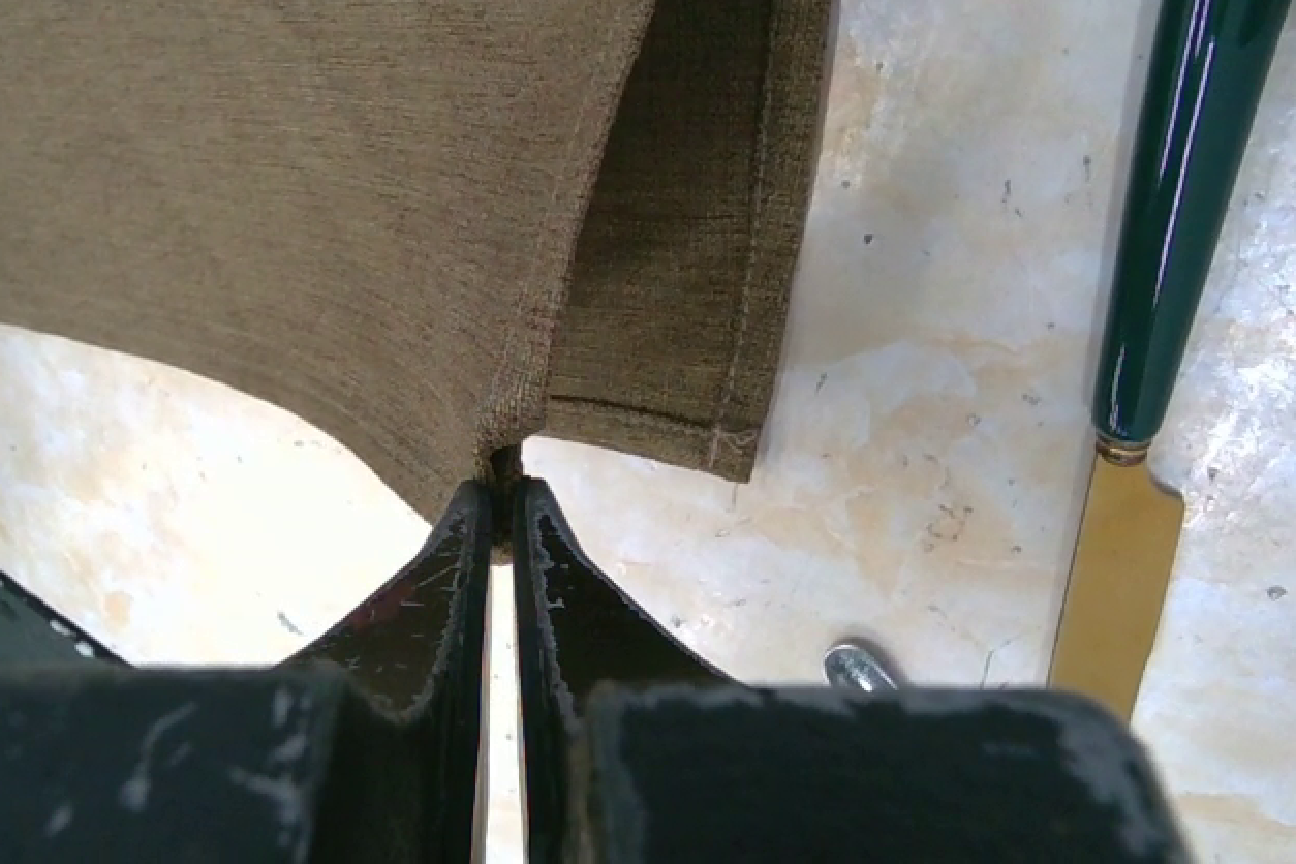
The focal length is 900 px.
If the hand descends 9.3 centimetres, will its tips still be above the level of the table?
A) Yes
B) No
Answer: B)
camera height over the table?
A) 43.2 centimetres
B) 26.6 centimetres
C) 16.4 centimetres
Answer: C)
